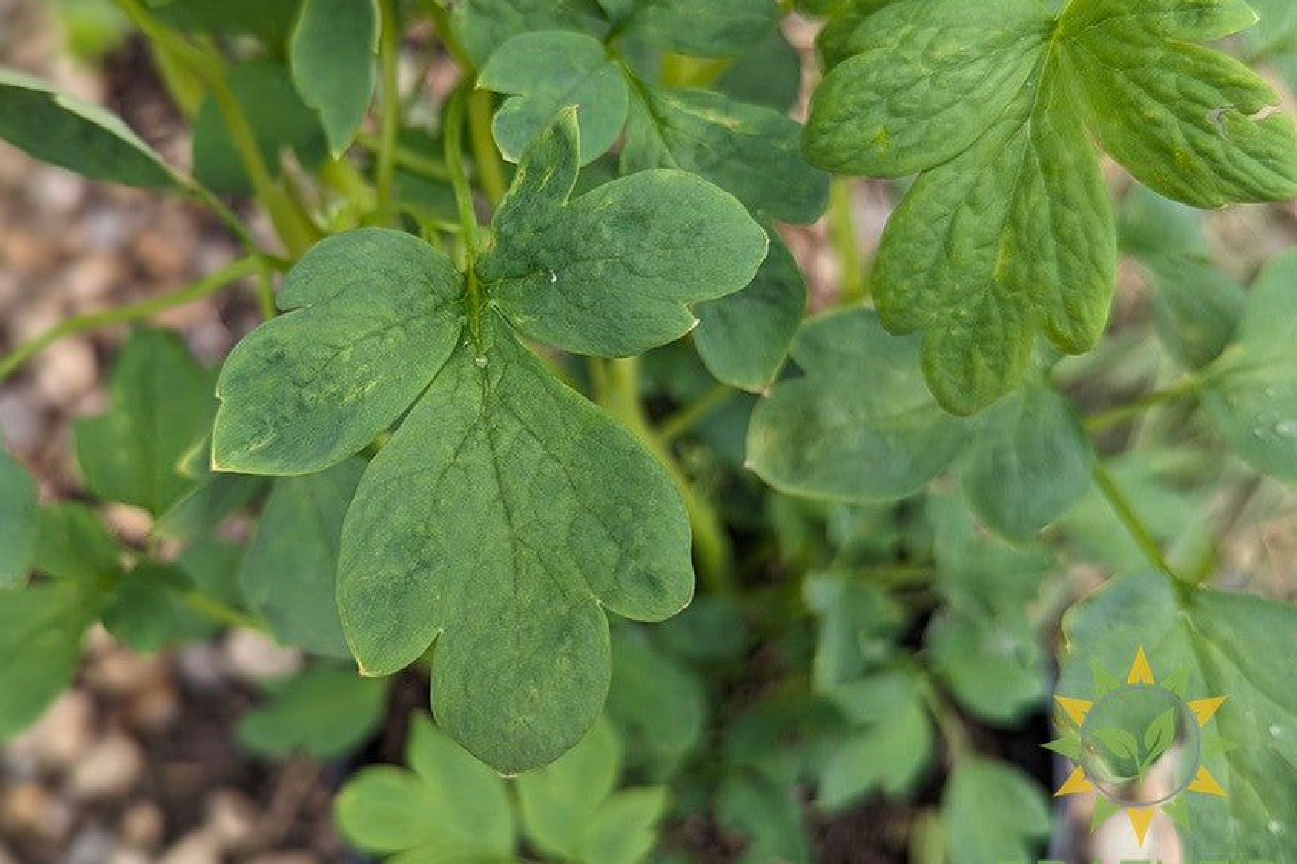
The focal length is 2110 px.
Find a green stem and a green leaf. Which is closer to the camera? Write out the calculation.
Green stem: at (135, 309), depth ≈ 24.3 cm
Green leaf: at (510, 550), depth ≈ 20.5 cm
Depths: 20.5 < 24.3
Answer: green leaf
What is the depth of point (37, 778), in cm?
42.4
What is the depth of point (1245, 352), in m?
0.26
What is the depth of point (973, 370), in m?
0.21
